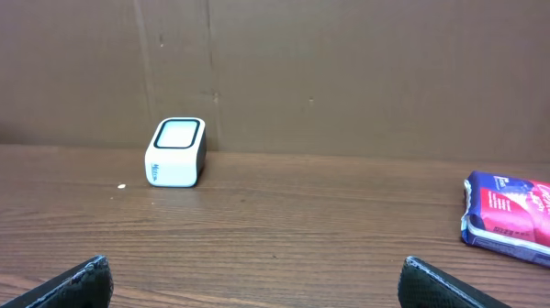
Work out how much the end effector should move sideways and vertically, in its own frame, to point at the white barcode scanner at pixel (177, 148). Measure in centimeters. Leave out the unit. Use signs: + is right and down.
[-13.3, +11.7]

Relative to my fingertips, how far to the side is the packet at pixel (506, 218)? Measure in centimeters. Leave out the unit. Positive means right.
+28.7

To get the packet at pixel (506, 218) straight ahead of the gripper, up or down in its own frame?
down

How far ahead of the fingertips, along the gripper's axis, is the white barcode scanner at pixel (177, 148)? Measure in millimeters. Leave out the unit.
406

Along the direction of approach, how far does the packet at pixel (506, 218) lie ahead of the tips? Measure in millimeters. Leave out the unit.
210

